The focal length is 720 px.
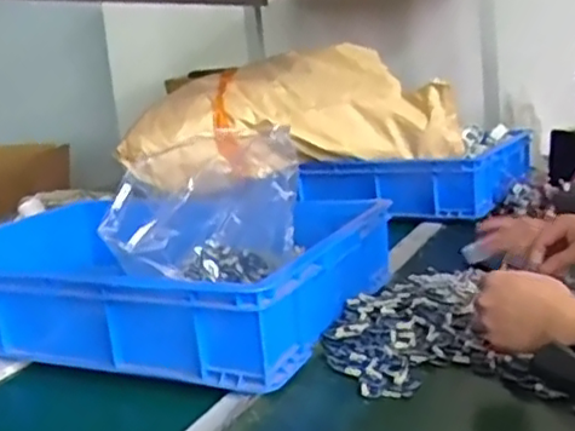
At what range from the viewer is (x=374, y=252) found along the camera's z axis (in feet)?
3.409

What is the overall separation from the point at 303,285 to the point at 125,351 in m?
0.215

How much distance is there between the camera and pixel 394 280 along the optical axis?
1.050 metres

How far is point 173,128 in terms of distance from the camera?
1.370 m

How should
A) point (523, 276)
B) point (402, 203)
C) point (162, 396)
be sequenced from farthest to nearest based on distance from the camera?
1. point (402, 203)
2. point (162, 396)
3. point (523, 276)

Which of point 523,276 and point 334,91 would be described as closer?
point 523,276

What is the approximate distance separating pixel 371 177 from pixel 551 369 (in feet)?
2.610

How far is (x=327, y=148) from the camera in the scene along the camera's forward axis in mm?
1447

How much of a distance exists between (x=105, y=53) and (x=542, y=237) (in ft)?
7.049

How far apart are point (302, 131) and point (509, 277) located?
80.1 cm

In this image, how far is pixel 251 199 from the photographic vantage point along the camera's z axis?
0.868m

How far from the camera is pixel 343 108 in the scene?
4.693ft

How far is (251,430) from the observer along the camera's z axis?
662 mm

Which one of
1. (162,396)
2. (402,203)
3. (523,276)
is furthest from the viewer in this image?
(402,203)

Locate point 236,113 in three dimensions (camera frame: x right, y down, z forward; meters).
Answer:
(-0.100, -0.200, 1.407)

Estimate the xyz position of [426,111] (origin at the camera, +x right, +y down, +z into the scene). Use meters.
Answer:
(0.271, -0.202, 1.413)

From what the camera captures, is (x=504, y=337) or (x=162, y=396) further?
(x=162, y=396)

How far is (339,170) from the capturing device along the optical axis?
141.4 cm

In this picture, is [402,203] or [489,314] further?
[402,203]

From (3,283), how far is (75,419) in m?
0.190

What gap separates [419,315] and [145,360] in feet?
1.071

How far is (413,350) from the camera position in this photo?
811 mm

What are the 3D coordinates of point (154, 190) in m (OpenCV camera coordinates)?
(-0.265, -0.049, 1.425)
